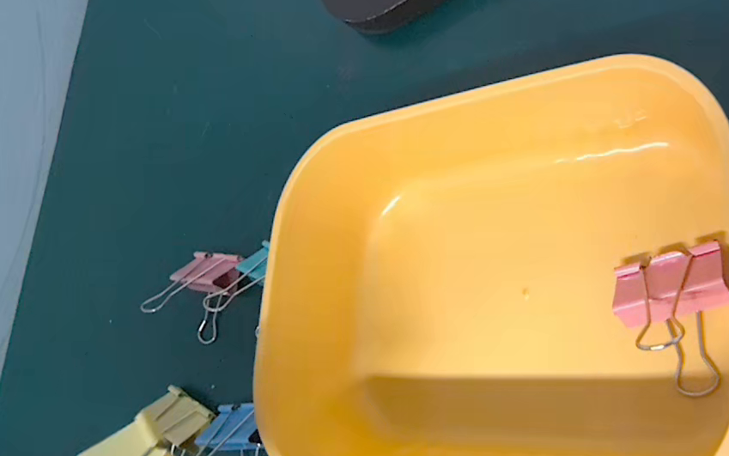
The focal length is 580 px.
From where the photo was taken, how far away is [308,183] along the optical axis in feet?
1.141

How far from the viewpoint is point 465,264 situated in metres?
0.331

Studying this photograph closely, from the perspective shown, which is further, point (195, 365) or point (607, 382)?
point (195, 365)

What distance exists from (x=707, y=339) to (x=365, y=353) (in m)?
0.196

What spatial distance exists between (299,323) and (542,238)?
139mm

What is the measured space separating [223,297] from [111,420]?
0.136 metres

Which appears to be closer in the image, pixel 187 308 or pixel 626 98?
pixel 626 98

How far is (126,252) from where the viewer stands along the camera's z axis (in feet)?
1.891

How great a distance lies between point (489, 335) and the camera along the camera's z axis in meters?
0.311

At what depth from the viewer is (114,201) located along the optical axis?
0.611 metres

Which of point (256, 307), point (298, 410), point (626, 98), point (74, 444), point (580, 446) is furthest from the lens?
point (74, 444)

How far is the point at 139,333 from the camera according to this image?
0.535m

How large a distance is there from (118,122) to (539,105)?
0.488m

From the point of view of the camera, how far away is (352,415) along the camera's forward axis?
346 millimetres

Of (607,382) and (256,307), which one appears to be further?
(256,307)

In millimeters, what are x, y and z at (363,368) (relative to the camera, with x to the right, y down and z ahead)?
(4, 76, 359)

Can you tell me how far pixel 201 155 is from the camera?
538mm

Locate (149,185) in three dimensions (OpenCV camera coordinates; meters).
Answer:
(-0.174, -0.038, 0.577)

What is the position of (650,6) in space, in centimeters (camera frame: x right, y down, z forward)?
(15.6, -11.5, 28.5)

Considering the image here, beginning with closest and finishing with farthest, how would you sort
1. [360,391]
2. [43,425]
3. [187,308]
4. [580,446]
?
[580,446]
[360,391]
[187,308]
[43,425]

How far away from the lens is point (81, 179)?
66.3 centimetres

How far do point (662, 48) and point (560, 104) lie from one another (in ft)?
0.249

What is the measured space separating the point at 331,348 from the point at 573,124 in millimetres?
181
